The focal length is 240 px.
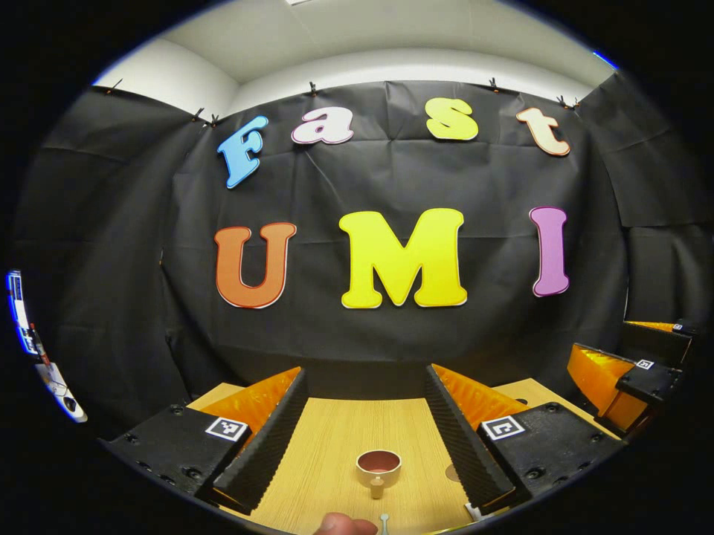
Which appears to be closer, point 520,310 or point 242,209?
point 520,310

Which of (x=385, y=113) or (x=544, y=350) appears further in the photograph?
(x=385, y=113)

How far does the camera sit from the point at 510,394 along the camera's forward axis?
487 mm

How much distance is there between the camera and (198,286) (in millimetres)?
634

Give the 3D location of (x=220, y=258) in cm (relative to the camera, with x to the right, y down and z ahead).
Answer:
(-42.2, -3.5, 65.0)

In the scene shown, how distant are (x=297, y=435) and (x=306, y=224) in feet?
2.021

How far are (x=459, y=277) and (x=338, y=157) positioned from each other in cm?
51.4

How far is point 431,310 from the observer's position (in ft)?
1.847

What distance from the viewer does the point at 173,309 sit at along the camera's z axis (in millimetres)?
615

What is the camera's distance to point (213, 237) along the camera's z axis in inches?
26.49

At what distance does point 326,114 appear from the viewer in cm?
65.4

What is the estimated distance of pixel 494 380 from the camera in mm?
546

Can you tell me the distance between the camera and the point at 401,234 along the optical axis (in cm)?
58.8

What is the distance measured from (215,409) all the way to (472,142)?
0.837m

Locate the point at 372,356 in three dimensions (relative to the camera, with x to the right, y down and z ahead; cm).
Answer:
(3.7, 25.7, 56.8)

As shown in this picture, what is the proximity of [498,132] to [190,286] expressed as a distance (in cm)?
114.6
